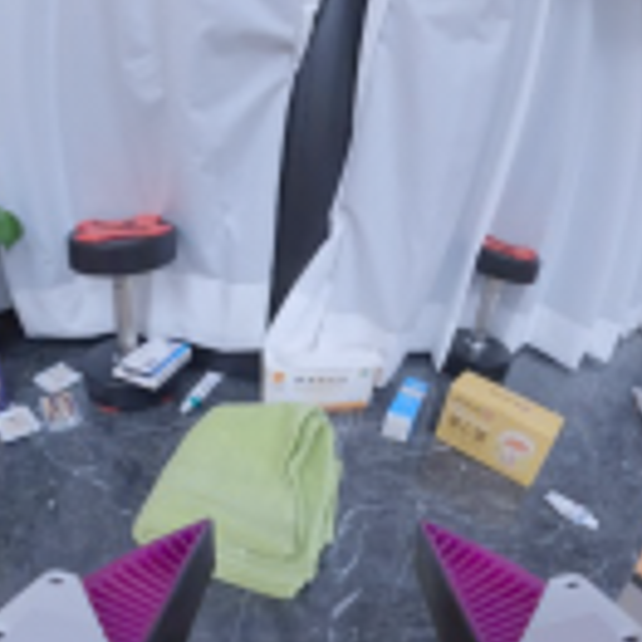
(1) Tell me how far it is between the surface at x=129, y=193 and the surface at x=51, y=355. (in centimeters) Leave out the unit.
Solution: 35.2
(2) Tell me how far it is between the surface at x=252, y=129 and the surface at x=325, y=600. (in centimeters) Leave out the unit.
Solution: 55.7
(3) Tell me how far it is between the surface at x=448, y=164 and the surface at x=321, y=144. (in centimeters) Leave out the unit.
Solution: 17.9
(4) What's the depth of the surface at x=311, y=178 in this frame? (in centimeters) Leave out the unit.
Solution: 58.9
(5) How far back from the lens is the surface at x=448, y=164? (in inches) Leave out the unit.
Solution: 21.8
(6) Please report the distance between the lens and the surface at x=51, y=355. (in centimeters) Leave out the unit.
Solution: 68.8
